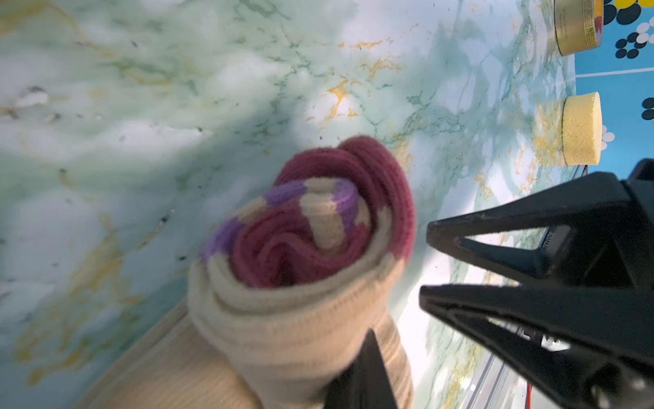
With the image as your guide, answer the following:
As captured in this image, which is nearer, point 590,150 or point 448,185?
point 448,185

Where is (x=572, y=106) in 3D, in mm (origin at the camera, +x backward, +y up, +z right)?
(-346, 133, 359)

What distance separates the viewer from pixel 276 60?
0.315 feet

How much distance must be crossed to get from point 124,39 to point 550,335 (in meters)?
0.148

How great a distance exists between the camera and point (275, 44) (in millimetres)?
95

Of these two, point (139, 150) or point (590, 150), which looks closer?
point (139, 150)

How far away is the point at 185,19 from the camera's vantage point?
79mm

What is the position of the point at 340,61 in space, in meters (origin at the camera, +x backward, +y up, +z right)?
(-0.112, 0.058, 0.006)

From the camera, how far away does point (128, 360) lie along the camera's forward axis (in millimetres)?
78

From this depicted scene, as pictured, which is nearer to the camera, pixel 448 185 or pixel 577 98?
pixel 448 185

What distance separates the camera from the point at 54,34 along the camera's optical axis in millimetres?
66

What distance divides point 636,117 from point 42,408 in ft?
2.315

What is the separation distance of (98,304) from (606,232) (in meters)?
0.173

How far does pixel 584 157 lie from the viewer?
1.160 ft

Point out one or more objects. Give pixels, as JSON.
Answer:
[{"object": "cream ribbed socks", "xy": [298, 281]}]

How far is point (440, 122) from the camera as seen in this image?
0.527ft

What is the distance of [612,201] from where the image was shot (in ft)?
0.300

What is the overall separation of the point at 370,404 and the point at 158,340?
2.28 inches
